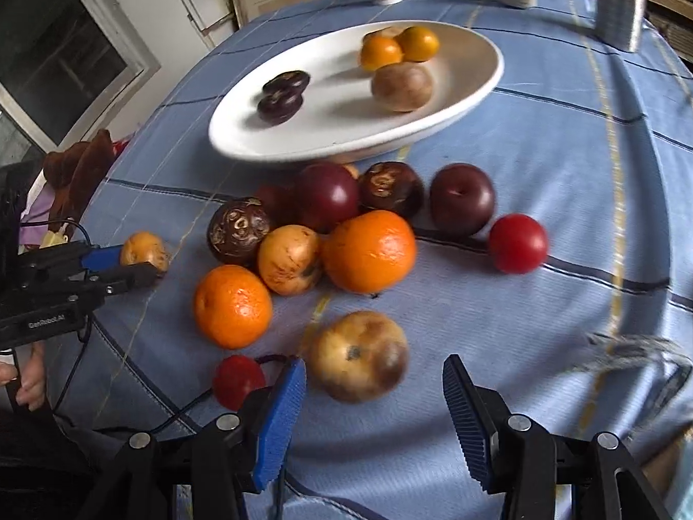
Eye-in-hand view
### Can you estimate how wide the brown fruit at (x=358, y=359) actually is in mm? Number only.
43

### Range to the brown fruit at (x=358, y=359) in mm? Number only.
132

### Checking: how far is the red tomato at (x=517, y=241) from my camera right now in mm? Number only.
140

